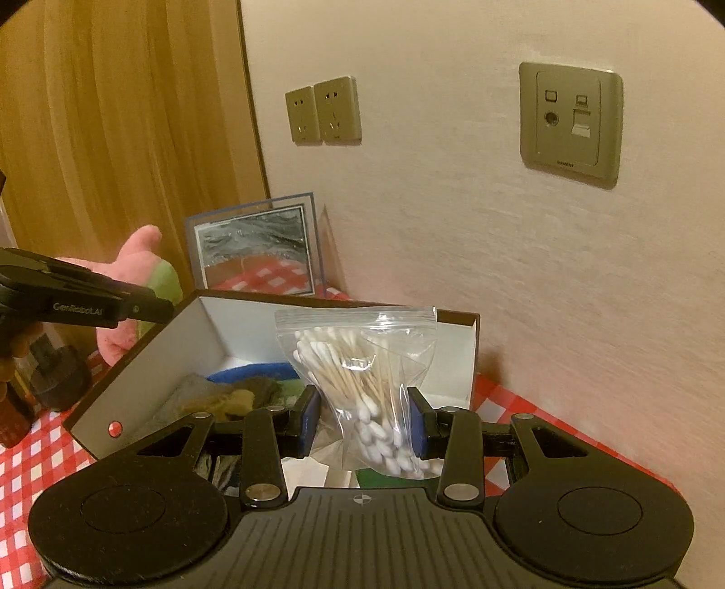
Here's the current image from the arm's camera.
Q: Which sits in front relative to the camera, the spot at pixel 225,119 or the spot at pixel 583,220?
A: The spot at pixel 583,220.
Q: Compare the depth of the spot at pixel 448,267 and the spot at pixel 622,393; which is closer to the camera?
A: The spot at pixel 622,393.
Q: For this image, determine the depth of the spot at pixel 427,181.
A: 33.4 centimeters.
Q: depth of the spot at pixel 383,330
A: 14.9 centimeters.
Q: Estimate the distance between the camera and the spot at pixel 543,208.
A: 24.5 centimeters.
